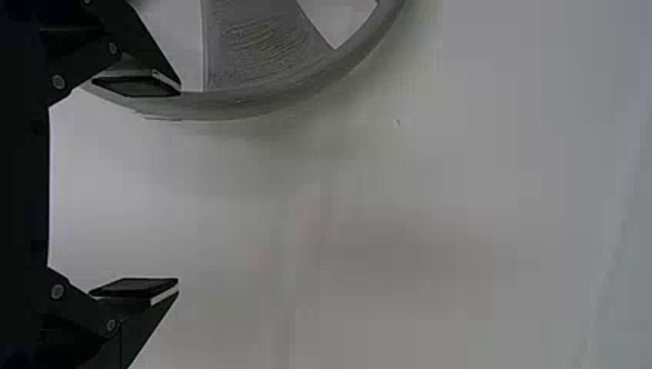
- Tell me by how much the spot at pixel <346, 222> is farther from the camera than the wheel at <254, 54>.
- 4.0 cm
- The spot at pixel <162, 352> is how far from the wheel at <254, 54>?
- 22.4 cm
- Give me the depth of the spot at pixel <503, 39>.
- 26.9 cm
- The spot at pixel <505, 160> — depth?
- 27.7 cm
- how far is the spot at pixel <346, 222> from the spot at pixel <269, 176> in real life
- 6.9 cm
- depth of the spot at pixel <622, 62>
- 28.8 cm
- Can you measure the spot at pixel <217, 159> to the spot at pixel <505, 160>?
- 23.1 cm
